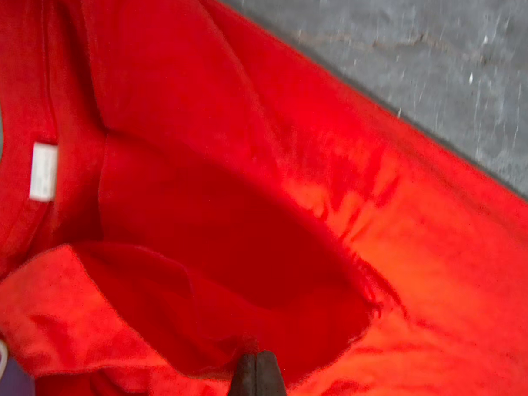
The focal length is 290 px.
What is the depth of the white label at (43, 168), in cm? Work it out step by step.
Actual size ≈ 2.8 cm
Edges: (41, 201), (46, 144)
Apparent size = sqrt((46 - 41)^2 + (201 - 144)^2) = 57 px
Depth = focal length * actual size / apparent size = 290 * 2.8 / 57 = 14.2 cm
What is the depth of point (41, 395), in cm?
15.6
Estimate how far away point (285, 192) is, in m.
0.178
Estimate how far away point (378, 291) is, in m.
0.209
